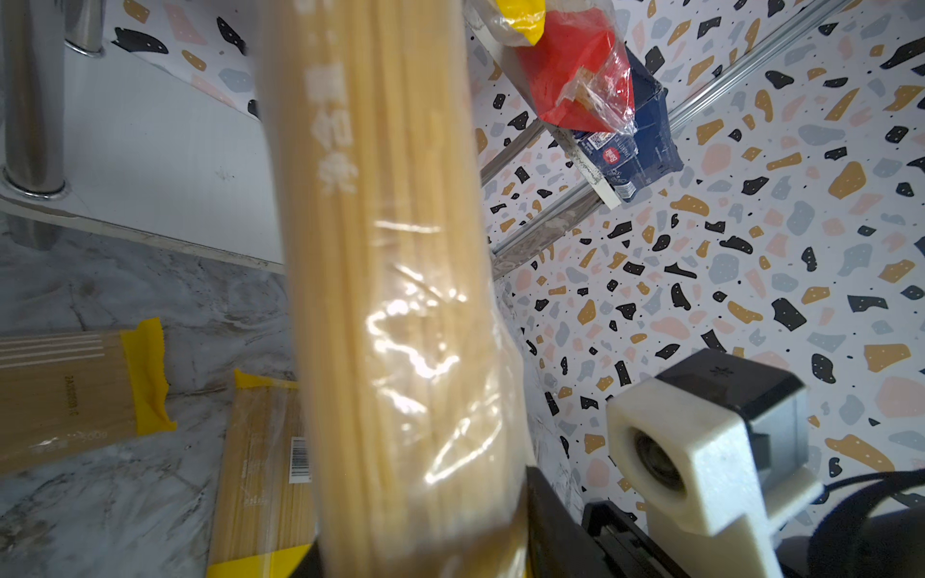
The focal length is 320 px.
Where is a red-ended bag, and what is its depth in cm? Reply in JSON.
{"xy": [576, 65], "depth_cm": 18.0}
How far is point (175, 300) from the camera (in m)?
0.314
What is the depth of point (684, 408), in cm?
9.4
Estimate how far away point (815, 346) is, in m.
0.573
